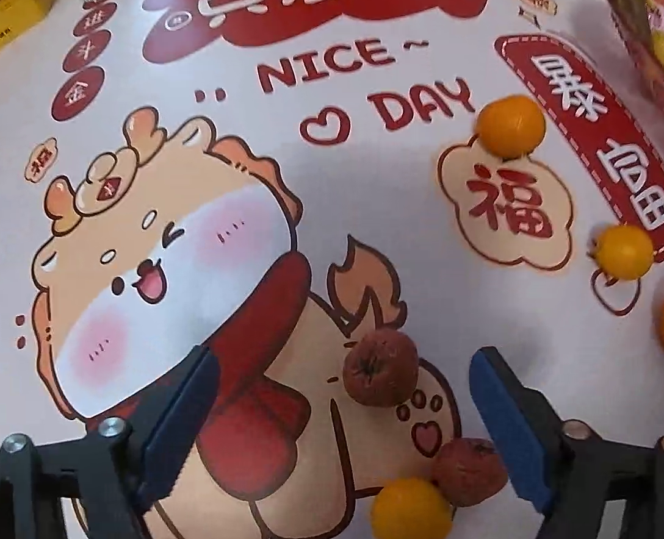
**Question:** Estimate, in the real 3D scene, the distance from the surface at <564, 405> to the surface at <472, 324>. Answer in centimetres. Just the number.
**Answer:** 6.7

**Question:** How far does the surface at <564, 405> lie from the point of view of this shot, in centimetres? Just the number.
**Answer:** 15.3

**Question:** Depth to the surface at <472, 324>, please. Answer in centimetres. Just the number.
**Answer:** 16.8

